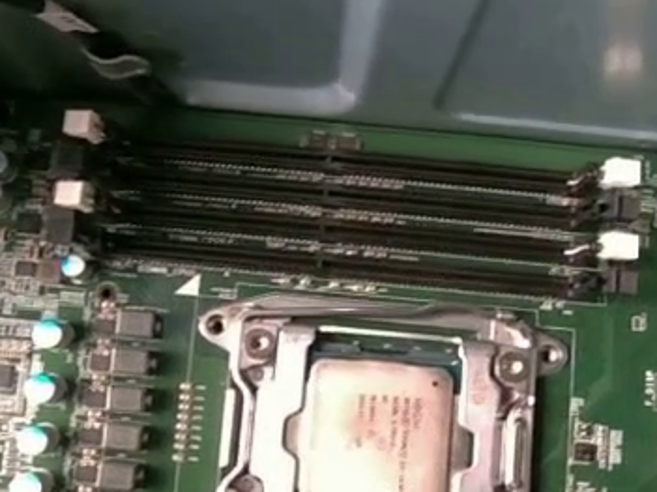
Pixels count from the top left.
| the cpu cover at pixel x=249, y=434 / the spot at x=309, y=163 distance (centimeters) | 7.8 |
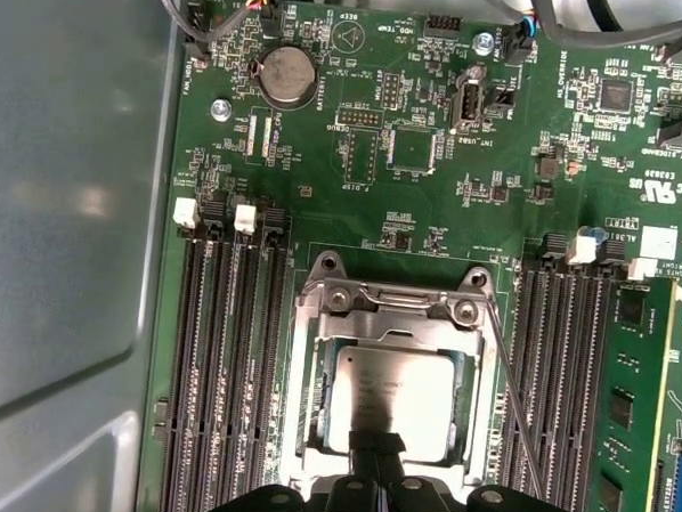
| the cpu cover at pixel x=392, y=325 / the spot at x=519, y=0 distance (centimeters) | 14.0 |
